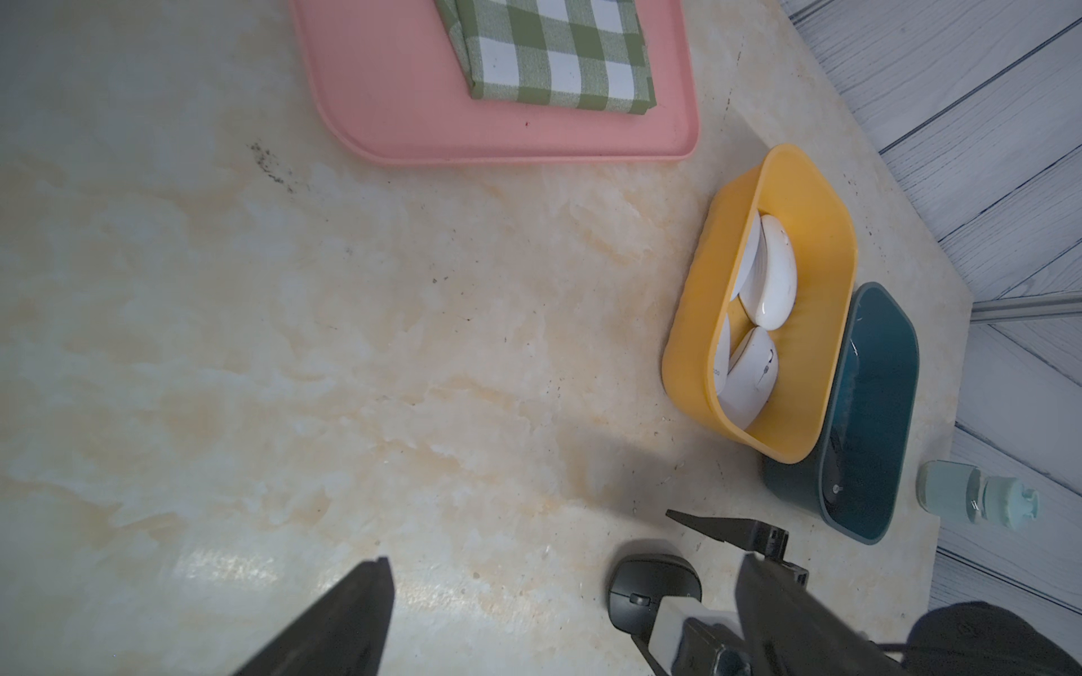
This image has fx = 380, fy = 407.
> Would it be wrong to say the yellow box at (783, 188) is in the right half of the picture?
no
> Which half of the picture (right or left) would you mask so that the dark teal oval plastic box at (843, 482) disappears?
right
